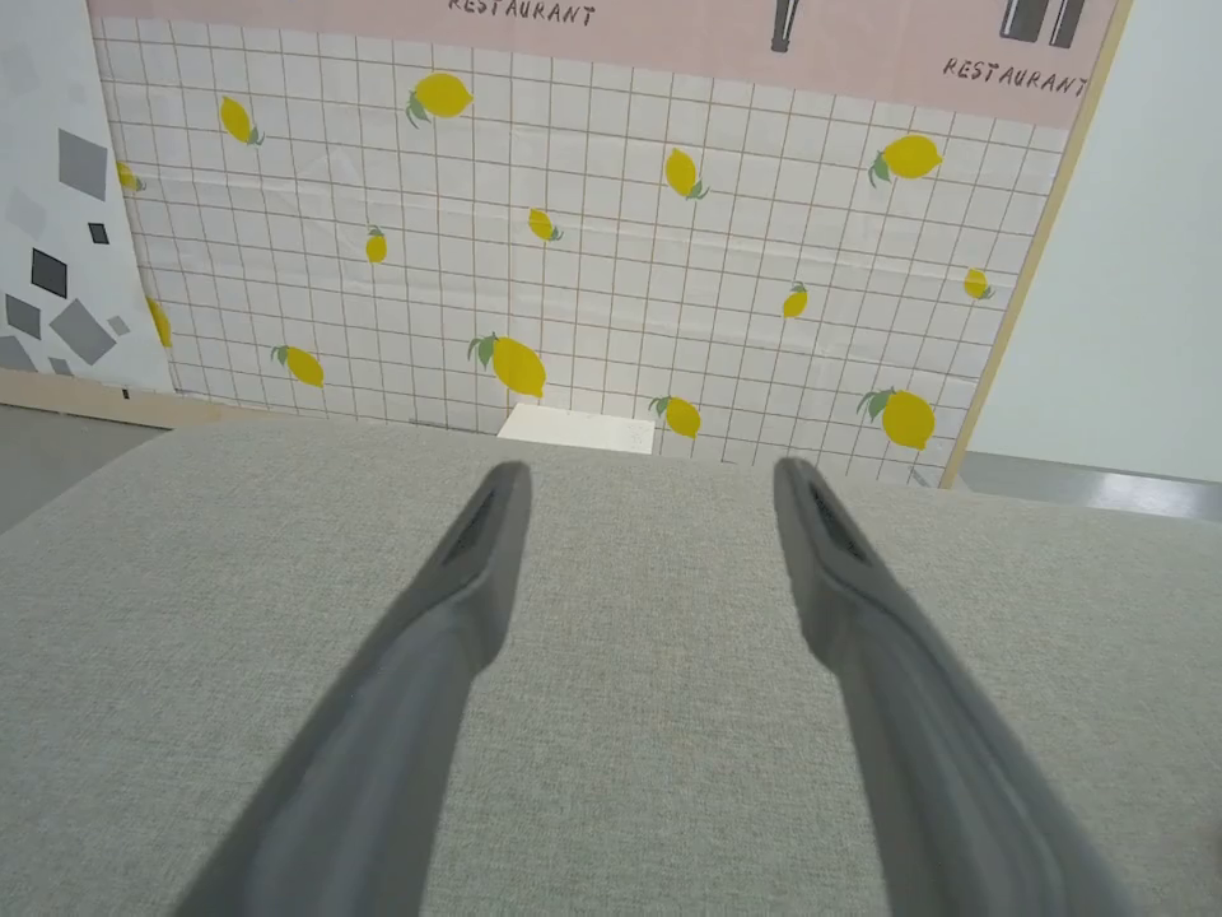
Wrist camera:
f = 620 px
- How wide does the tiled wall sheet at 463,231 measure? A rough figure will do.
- 46 centimetres
